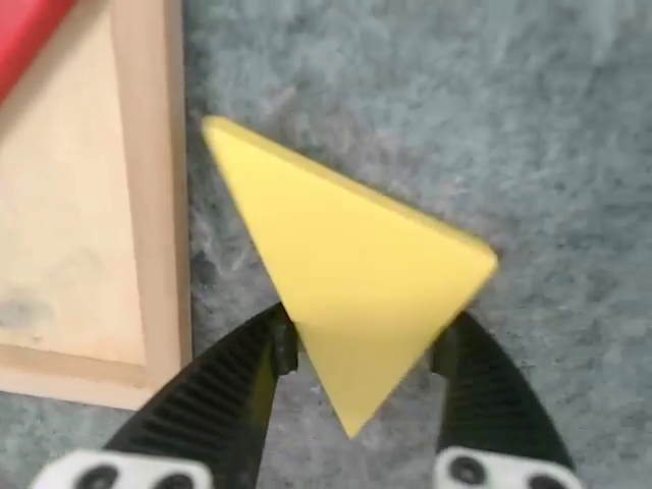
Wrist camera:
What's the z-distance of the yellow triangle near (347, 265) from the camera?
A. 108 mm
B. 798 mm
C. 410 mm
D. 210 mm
A
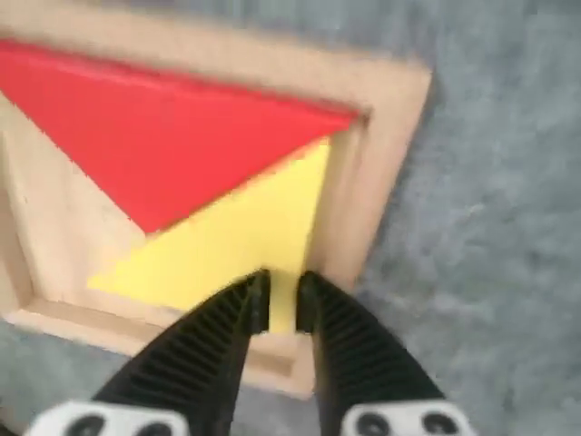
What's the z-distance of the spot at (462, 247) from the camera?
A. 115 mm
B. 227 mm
A
